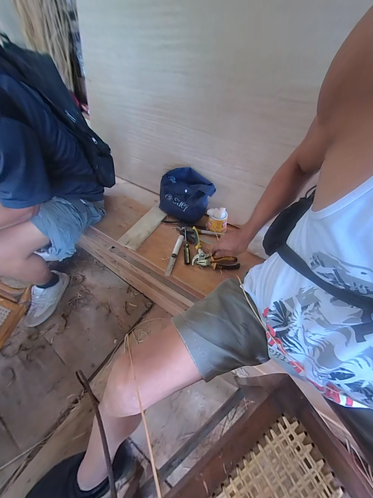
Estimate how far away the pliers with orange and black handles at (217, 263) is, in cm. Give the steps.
Edges: (196, 262), (240, 264)
Actual size across the view ≈ 16.3 cm
Apparent size = √((240 - 196)² + (264 - 262)²) = 44 px
Focal length ≈ 170 px
Depth = focal length × actual size / apparent size = 170 × 16.3 / 44 = 63.0 cm
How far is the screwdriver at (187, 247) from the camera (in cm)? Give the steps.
Edges: (185, 229), (187, 265)
Actual size across the view ≈ 14.4 cm
Apparent size = √((187 - 185)² + (265 - 229)²) = 36 px
Depth = focal length × actual size / apparent size = 170 × 14.4 / 36 = 68.0 cm
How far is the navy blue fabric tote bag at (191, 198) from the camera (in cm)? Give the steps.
Edges: (160, 182), (207, 205)
Actual size across the view ≈ 23.5 cm
Apparent size = √((207 - 160)² + (205 - 182)²) = 52 px
Depth = focal length × actual size / apparent size = 170 × 23.5 / 52 = 76.8 cm
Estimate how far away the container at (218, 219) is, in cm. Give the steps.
Edges: (217, 208), (217, 233)
Actual size across the view ≈ 10.9 cm
Apparent size = 233 - 208 = 25 px
Depth = focal length × actual size / apparent size = 170 × 10.9 / 25 = 74.1 cm
